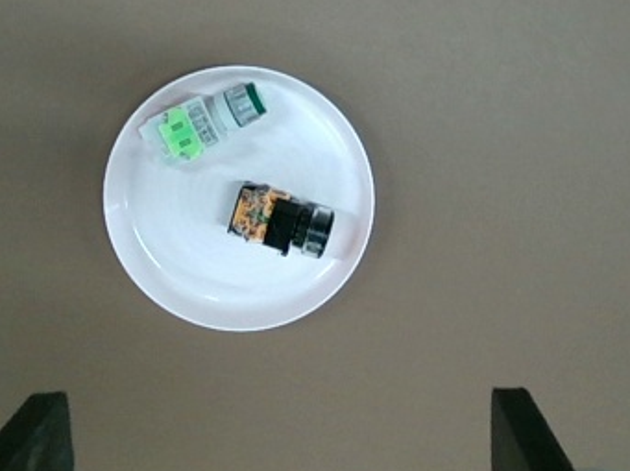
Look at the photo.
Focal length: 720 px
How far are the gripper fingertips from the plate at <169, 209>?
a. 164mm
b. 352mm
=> b
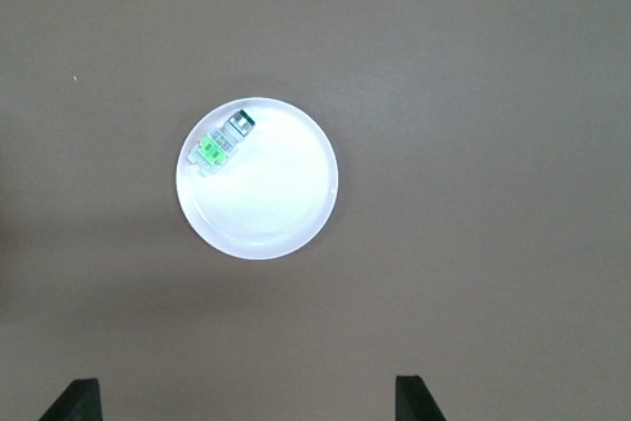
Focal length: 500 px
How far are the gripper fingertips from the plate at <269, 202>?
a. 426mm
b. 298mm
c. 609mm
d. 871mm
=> a
